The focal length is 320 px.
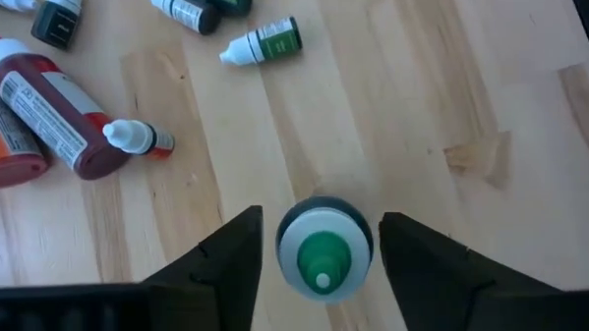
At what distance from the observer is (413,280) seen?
8.3 centimetres

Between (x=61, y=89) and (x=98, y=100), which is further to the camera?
(x=98, y=100)

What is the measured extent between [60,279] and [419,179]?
0.746ft

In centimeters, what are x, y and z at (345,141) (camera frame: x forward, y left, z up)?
(18.7, -3.0, 1.4)

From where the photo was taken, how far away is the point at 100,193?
0.20m

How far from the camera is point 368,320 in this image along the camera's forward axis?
178 mm

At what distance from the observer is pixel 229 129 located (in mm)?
194

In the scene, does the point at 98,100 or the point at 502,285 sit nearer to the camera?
the point at 502,285

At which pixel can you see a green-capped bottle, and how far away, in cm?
(322, 256), 8.4 cm

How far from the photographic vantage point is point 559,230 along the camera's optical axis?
17.2 cm

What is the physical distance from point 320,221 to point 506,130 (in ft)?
0.49

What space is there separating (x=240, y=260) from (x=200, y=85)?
5.96 inches

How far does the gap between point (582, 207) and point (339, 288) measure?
170mm

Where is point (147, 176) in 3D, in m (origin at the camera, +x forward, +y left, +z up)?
(0.197, 0.091, -0.007)

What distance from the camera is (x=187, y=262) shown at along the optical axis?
0.07m

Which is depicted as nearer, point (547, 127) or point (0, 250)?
point (547, 127)

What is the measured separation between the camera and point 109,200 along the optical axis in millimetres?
198

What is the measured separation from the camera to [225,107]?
0.641 feet
